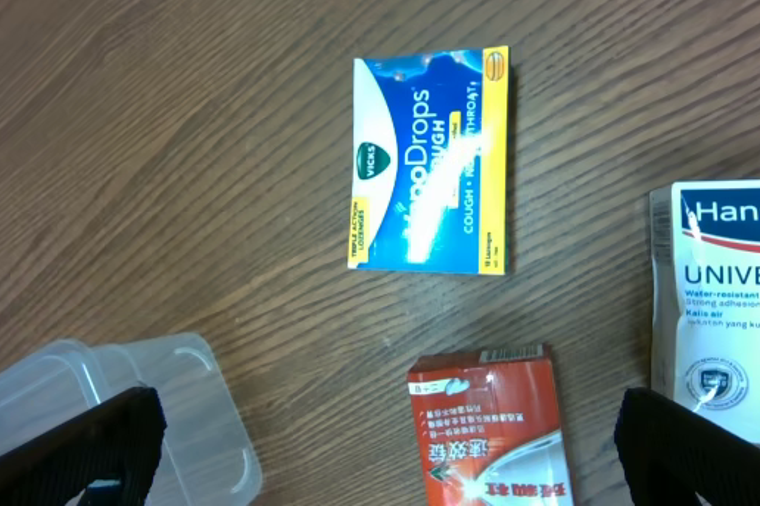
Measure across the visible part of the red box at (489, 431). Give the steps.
Real span ≈ 6.6 cm
Opposite edges: (420, 443), (558, 421)
Span in pixels = √((558 - 420)² + (443 - 421)²) = 140 px
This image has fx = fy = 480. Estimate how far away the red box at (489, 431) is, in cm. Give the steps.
Distance = focal length × real span / span in pixels = 480 × 6.6 / 140 = 22.6 cm
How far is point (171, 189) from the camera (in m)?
0.325
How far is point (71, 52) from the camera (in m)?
0.356
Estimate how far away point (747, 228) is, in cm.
18.9
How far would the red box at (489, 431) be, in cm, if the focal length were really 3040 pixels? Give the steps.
Distance = focal length × real span / span in pixels = 3040 × 6.6 / 140 = 143.3 cm
